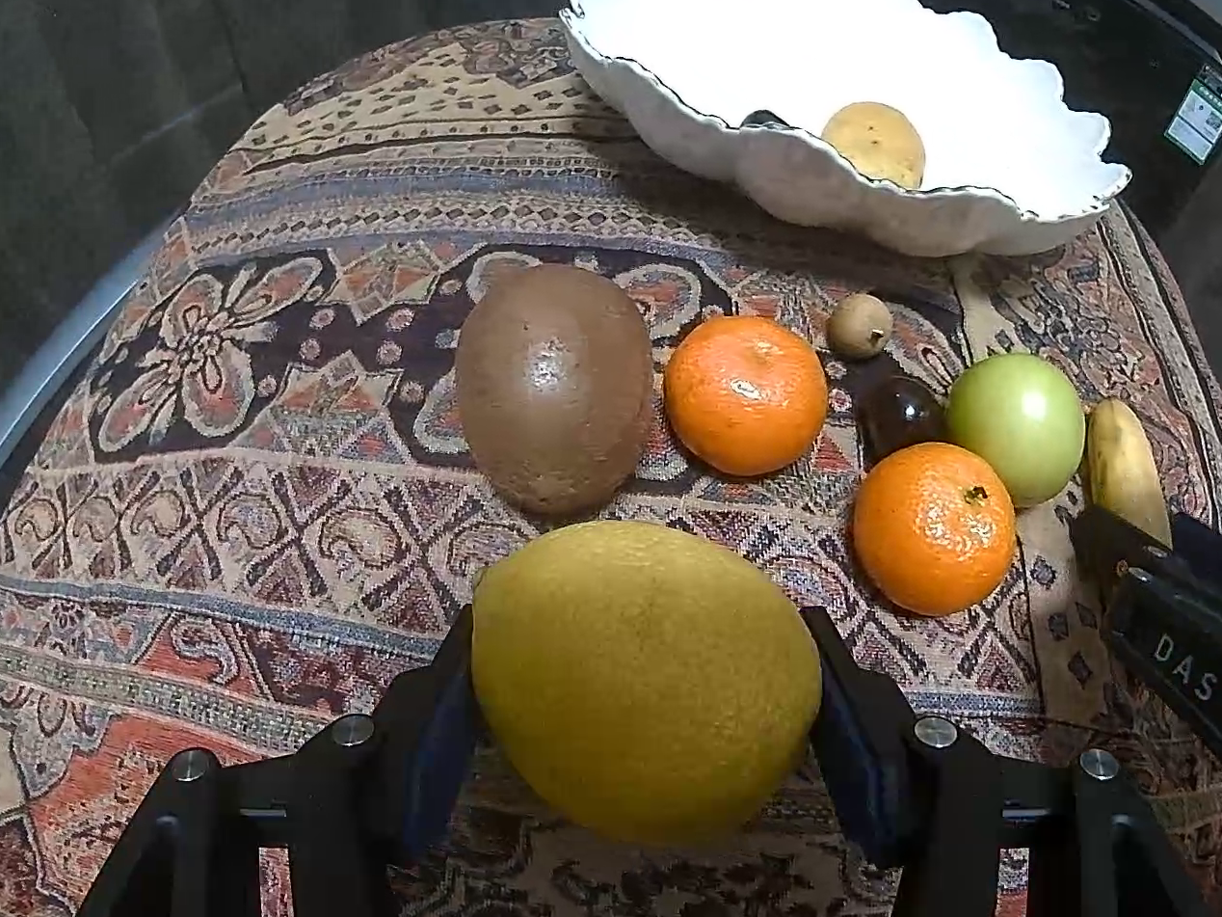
1. The brown kiwi at pixel <555, 378> — how wide is it in reality, in cm? Format: JSON
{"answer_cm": 4.7}
2. How far is the green apple at pixel <1016, 413> from where the picture was taken, in cm? Format: JSON
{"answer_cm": 14.5}
3. Not the pixel distance, the real one: how far is the brown kiwi at pixel <555, 378> from the patterned cloth at pixel <251, 522>, in cm? Format: JSON
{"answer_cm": 11.1}
